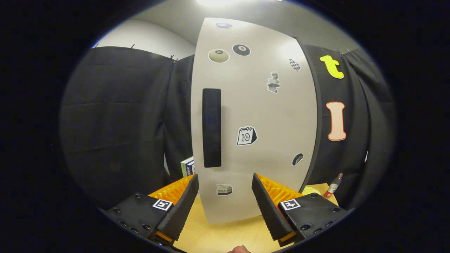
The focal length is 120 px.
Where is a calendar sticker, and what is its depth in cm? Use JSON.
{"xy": [246, 136], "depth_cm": 22.8}
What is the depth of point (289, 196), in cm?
8.1
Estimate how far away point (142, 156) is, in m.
0.803
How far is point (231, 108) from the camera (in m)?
0.213
